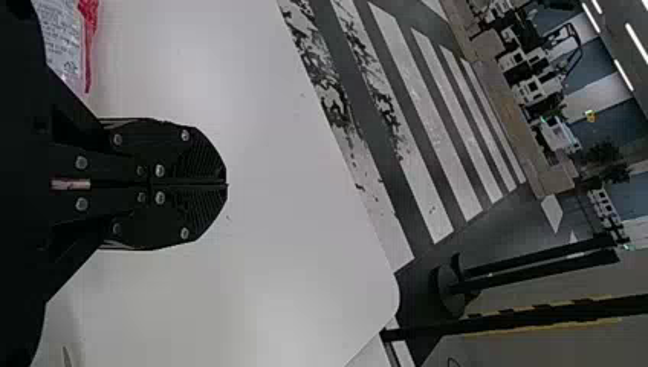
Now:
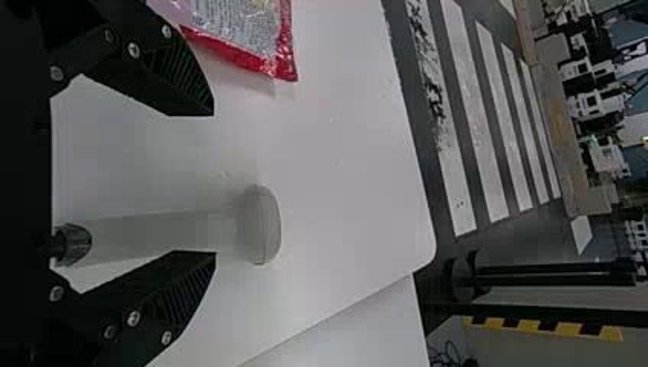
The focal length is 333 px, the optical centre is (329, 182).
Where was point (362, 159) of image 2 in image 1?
[271, 205]
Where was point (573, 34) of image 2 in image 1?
[503, 28]
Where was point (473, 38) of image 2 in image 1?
[412, 45]
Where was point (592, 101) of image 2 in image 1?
[533, 87]
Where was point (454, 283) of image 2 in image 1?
[442, 294]
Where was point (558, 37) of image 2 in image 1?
[490, 33]
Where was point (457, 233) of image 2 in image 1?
[435, 240]
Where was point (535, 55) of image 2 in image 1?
[474, 52]
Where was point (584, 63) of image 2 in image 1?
[518, 53]
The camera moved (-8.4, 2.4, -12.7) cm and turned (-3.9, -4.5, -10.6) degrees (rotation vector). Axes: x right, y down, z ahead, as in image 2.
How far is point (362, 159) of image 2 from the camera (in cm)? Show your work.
Same point in image 1: (271, 205)
Lens distortion: small
Without the rotation = (271, 205) rotated by (3.9, 4.5, 10.6) degrees = (296, 174)
Parallax in x = 296 - 362 = -66 px
Pixels from centre = 296 - 329 = -33 px
Depth = (focal length × move right - pixels from centre × move ahead) / parallax = (333 × (-8.4) - (-33) × (-12.7)) / (-66) = (-2797.2 - 419.1) / (-66) = -3216.3 / (-66) = 48.7 cm
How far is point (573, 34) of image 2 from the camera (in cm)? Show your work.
Same point in image 1: (503, 28)
Lens distortion: small
Without the rotation = (503, 28) rotated by (3.9, 4.5, 10.6) degrees = (574, 32)
Parallax in y = 32 - 34 = -2 px, too small to triangulate
Depth by eye ≈ 715.7 cm
